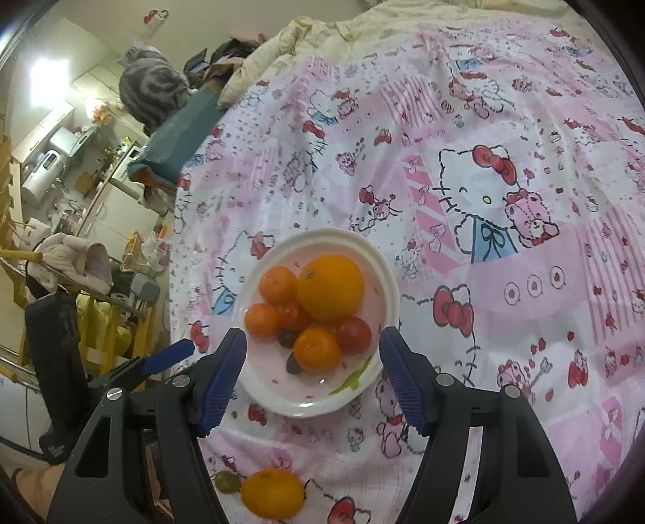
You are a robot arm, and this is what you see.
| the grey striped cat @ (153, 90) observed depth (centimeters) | 41 |
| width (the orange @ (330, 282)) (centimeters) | 6 |
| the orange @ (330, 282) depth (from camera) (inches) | 8 |
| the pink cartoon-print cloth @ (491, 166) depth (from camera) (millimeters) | 181 |
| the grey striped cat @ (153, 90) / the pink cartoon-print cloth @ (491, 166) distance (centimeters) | 72 |
